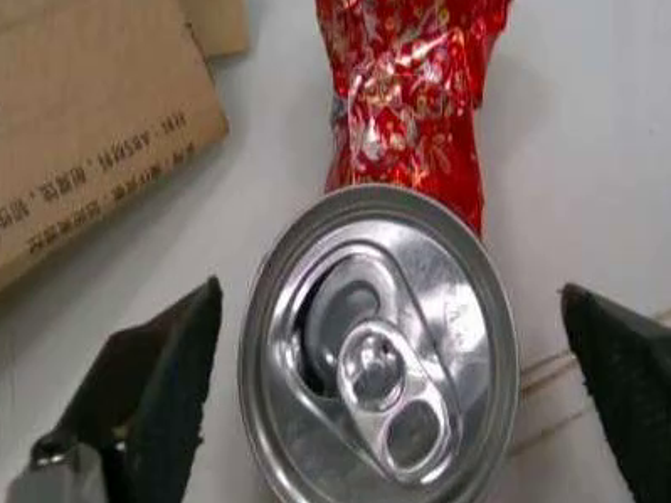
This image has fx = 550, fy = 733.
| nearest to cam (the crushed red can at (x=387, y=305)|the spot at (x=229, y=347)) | The crushed red can at (x=387, y=305). |
